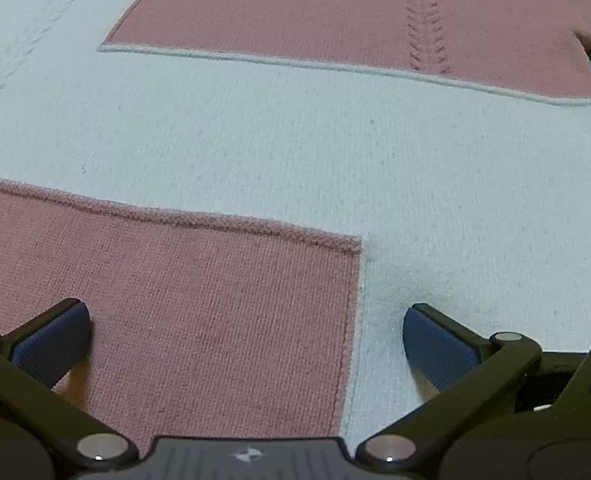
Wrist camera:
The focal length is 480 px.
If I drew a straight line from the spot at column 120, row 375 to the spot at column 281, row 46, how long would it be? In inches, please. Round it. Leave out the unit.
7
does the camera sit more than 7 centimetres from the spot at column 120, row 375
Yes
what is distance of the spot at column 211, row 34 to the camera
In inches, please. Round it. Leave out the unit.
9
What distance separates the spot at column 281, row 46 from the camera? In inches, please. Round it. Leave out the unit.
9
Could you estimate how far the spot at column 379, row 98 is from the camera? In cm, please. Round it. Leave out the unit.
21
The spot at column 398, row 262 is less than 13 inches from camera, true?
Yes
